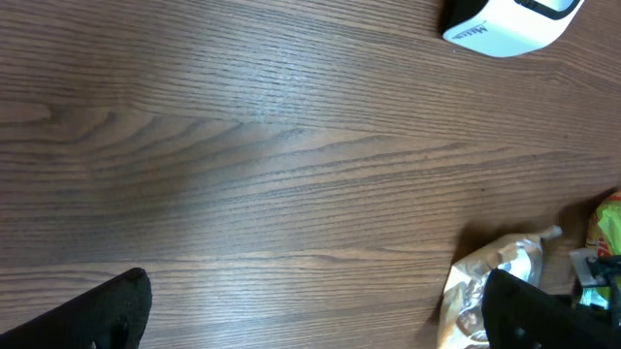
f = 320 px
Could you tell me how far apart the spot at (195, 22) and the spot at (472, 26) really are? Reply in plain English.
Roughly 224 millimeters.
camera to the spot at (195, 22) longer than camera to the spot at (174, 247)?
no
distance from camera to the spot at (472, 26)? Reply in plain English.
The camera is 264 millimeters from the spot at (472, 26).
distance the spot at (95, 191) and the spot at (204, 292)
Reply in plain English.
Straight line: 127 millimeters.
Which one is more distant from the lens: the spot at (140, 113) or the spot at (204, 292)? Reply in plain English.
That would be the spot at (204, 292).
Need to know the nearer one: the spot at (429, 84) or the spot at (95, 191). Reply in plain English.
It's the spot at (95, 191).
What's the as-the-crow-flies distance from the spot at (429, 84) to the spot at (140, 113)? Reply in plain English.
The distance is about 260 millimeters.
